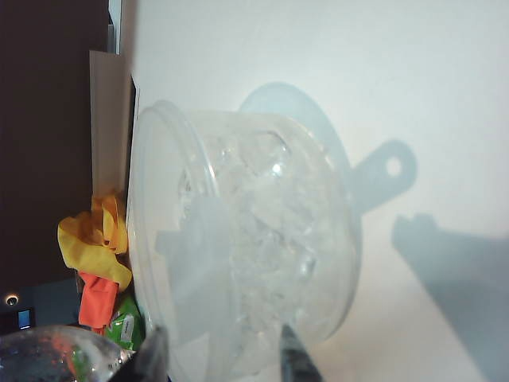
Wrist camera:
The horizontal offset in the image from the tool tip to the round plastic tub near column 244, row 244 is 0.2 centimeters to the right.
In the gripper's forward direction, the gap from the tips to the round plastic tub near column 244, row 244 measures 5.4 centimeters.
